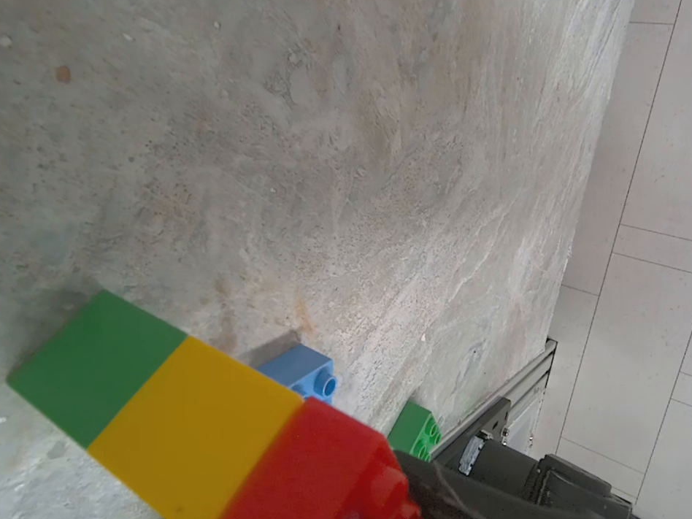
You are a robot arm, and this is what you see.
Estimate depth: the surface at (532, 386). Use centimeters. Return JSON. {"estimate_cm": 63.0}
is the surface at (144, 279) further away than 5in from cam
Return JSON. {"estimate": true}
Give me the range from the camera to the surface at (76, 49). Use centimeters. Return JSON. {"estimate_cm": 12.6}
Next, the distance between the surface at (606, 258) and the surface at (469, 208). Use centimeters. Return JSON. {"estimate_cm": 41.0}
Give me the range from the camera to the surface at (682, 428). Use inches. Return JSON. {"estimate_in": 23.4}
